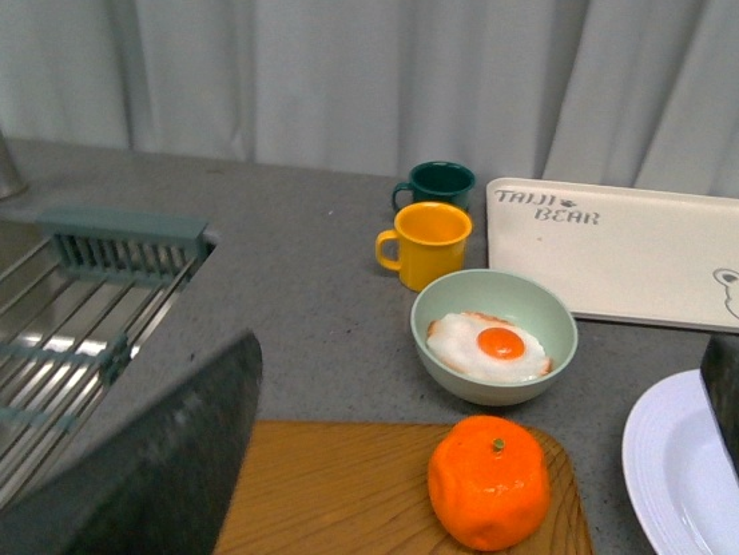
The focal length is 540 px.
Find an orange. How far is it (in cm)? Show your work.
Location: (488, 475)
Endpoints: (429, 495), (545, 469)
Size in pixels = √((545 - 429)² + (495 - 469)²) = 119 px
Physical size ≈ 7.0 cm
Depth = focal length × physical size / size in pixels = 540 × 7.0 / 119 = 31.8 cm
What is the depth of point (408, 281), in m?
0.541
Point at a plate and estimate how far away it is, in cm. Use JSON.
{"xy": [672, 482], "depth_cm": 36.4}
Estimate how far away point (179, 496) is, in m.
0.074
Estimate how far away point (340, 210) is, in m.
0.674
